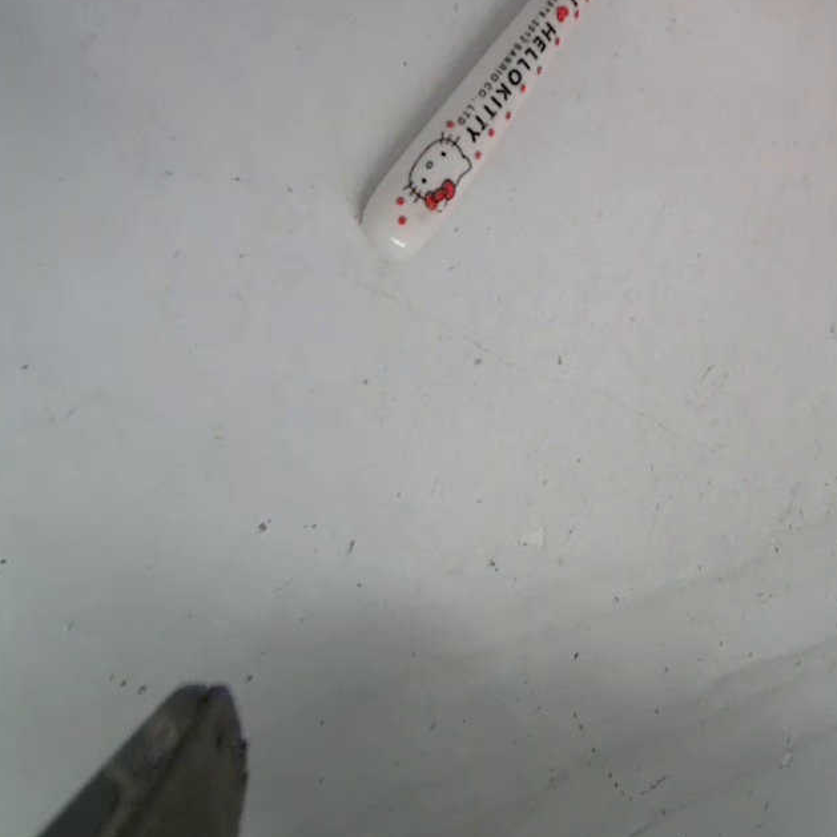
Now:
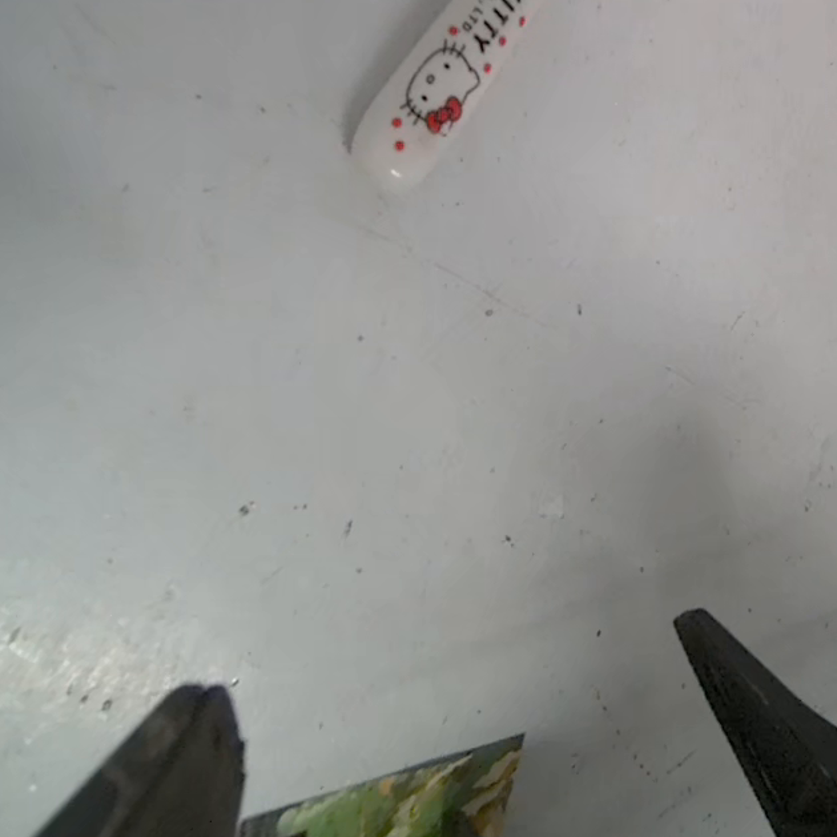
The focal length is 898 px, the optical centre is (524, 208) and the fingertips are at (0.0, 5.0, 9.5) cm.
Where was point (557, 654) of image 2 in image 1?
[537, 673]
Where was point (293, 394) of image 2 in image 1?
[307, 428]
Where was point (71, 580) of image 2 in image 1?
[118, 581]
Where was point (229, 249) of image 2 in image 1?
[257, 304]
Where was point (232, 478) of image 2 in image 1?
[253, 498]
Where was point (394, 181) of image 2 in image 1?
[397, 249]
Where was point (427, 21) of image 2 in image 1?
[427, 117]
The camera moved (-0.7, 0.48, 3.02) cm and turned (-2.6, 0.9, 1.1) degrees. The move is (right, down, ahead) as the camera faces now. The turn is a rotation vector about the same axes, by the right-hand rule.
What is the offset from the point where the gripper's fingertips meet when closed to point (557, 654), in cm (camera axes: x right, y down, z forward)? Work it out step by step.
Match in image 1: (537, 673)
Lens distortion: small, but non-square pixels can throw off triangulation
Depth ≈ 23.8 cm
Right of the camera ≈ 0.9 cm
Down from the camera ≈ 11.1 cm
From the fingertips = (right, down, depth) - fingertips = (0.9, 11.1, 23.8) - (0.0, 5.0, 9.5) = (0.9, 6.1, 14.3) cm
Between the fingers? no
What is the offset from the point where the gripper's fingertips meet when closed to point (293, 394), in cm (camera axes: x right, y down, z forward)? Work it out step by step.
Match in image 1: (307, 428)
Lens distortion: small
With the camera's turn undone = (307, 428) rotated by (2.6, -0.9, -1.1) degrees = (298, 390)
Shift in x = 298 - 293 = 5 px, too small to triangulate
Depth ≈ 16.8 cm
Right of the camera ≈ -4.3 cm
Down from the camera ≈ 3.3 cm
From the fingertips = (right, down, depth) - fingertips = (-4.3, 3.3, 16.8) - (0.0, 5.0, 9.5) = (-4.3, -1.7, 7.3) cm
Between the fingers? no
